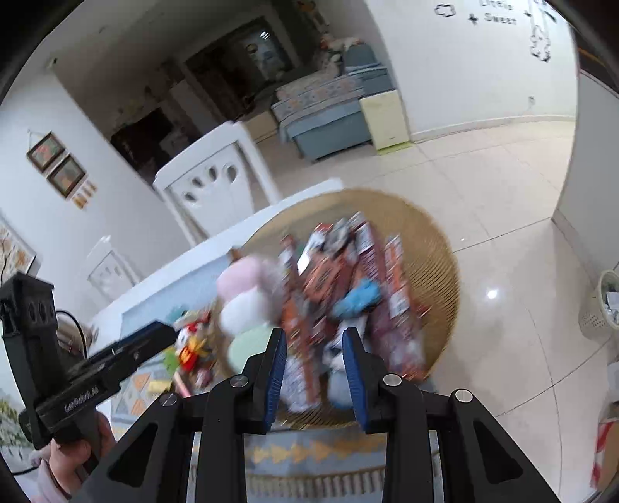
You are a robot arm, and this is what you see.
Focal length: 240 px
[request] Need depth of the spot at pixel [338, 70] from the camera.
[1] 22 feet
[2] 10 feet
[3] 5 feet
[4] 46 feet
[reply] [3] 5 feet
[request] How far away from the viewer does the spot at pixel [281, 222] sit, in feet? A rough figure will do.
[reply] 1 foot.
[request] The spot at pixel [370, 200] closer than 0.4 feet to the lens?
[1] No
[2] Yes
[reply] [1] No
[request] What is the distance between the camera and the spot at pixel [165, 112]?
[1] 8 feet
[2] 4 feet
[reply] [1] 8 feet
[request] How far off is the spot at pixel [490, 158] from whoever took this picture?
[1] 15 feet
[2] 4 feet
[3] 29 feet
[4] 8 feet
[reply] [2] 4 feet
[request] I need to know: is the spot at pixel [338, 127] over 9 feet from the camera?
[1] No
[2] Yes
[reply] [1] No
[request] What depth does the camera see the spot at pixel [479, 130] at?
[1] 8 feet
[2] 5 feet
[reply] [2] 5 feet
